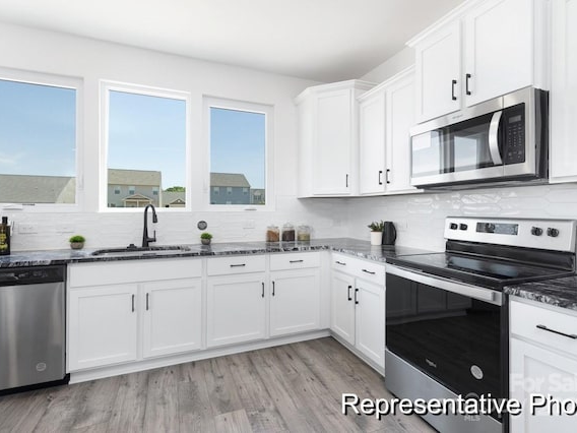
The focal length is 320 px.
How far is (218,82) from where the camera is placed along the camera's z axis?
129 inches

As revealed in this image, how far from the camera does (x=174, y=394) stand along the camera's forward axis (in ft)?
7.04

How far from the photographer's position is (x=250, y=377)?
93.2 inches

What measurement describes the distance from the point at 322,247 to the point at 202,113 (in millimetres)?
1801

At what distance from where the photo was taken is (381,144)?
9.32 feet

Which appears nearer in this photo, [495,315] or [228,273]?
[495,315]

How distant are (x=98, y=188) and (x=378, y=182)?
2480mm

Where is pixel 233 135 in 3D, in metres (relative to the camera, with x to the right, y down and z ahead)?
(-0.59, -0.86, 3.45)

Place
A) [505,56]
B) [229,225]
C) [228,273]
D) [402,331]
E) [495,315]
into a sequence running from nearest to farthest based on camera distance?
[495,315] < [505,56] < [402,331] < [228,273] < [229,225]

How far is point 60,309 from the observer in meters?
2.21

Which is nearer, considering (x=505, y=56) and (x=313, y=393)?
(x=505, y=56)

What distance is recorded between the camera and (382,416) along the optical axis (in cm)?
194

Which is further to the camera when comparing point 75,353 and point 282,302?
point 282,302

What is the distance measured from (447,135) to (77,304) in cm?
274

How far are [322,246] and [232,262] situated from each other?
0.86 metres

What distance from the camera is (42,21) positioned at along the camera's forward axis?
8.40ft

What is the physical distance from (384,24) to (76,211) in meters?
3.00

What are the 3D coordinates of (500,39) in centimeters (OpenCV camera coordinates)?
(113, -95, 172)

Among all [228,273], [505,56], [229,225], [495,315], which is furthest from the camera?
[229,225]

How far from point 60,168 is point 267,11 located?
85.6 inches

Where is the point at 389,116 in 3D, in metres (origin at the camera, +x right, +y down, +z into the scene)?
(0.86, -0.85, 2.74)

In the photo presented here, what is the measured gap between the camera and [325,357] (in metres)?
2.68

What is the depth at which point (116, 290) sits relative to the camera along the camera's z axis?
7.75ft
